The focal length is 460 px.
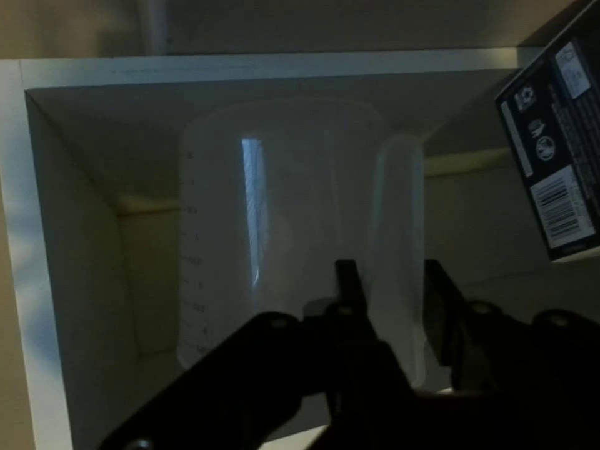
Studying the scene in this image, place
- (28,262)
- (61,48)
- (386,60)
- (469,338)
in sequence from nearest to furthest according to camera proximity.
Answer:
(469,338), (28,262), (386,60), (61,48)

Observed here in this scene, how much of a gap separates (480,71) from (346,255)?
0.150 m

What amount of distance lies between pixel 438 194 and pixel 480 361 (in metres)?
0.588

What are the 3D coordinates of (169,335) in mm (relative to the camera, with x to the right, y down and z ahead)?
(-161, 137, 569)

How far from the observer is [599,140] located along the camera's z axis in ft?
0.735

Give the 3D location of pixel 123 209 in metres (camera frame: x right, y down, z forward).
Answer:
(-0.199, -0.018, 0.522)

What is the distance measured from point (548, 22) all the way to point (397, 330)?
188 mm

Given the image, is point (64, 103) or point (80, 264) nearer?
point (64, 103)

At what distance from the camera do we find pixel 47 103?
21.3 centimetres

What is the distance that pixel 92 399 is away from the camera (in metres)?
0.230

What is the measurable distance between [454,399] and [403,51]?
201mm

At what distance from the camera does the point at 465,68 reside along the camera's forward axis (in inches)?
10.13

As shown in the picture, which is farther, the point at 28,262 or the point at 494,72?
the point at 494,72

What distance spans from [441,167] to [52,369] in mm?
518

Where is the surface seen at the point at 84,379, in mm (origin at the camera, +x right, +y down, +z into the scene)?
(-103, 74, 220)

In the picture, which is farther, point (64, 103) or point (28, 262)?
point (64, 103)

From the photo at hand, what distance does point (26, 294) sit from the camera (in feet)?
0.612

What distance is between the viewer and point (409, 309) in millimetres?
169

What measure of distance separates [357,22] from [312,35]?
2.1cm

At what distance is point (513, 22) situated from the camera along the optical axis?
0.768 feet

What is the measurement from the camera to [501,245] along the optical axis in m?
0.678

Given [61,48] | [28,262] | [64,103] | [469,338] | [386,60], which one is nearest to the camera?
[469,338]

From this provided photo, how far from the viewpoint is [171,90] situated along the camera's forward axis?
220 millimetres
